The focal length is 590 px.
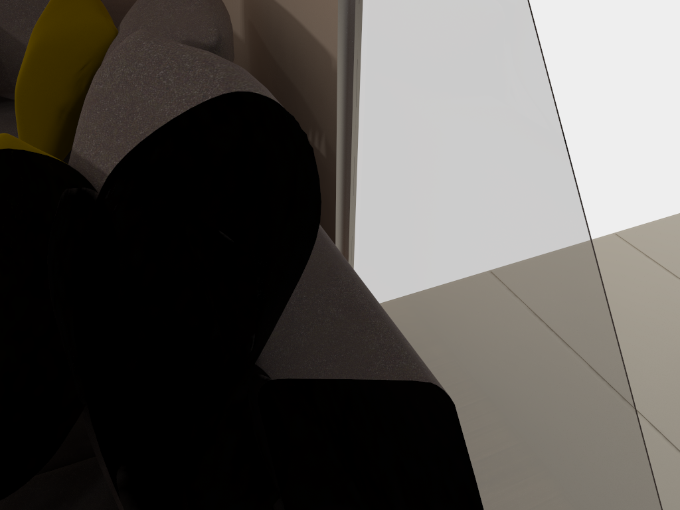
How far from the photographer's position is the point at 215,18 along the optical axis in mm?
1283

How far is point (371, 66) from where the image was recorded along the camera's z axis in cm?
137

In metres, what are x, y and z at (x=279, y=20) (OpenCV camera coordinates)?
(-0.18, -0.70, 1.75)

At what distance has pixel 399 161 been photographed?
1.36m

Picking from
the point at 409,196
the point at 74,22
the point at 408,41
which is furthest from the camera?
the point at 74,22

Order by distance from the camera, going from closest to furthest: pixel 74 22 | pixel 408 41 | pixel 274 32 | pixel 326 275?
pixel 326 275
pixel 408 41
pixel 74 22
pixel 274 32

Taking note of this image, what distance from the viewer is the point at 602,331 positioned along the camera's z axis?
0.89 m

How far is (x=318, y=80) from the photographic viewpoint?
62.4 inches

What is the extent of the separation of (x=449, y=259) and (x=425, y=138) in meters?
0.26

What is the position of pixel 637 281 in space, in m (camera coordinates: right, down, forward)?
(1.14, 0.10, 2.25)

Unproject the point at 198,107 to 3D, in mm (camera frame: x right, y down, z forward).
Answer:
(-295, -309, 1233)

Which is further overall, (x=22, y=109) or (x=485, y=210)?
(x=22, y=109)

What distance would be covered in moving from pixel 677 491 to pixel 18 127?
205 centimetres

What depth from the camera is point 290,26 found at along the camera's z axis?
1680mm

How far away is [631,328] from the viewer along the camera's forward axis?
2.05 metres

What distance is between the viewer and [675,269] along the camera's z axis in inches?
91.4

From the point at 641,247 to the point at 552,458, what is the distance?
1.65m

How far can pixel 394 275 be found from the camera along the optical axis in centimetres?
153

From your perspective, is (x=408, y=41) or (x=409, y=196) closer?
(x=408, y=41)

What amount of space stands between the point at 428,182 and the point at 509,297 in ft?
1.03

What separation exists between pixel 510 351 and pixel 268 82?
4.25 feet

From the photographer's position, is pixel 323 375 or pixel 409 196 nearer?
pixel 323 375

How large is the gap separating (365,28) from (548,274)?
727mm
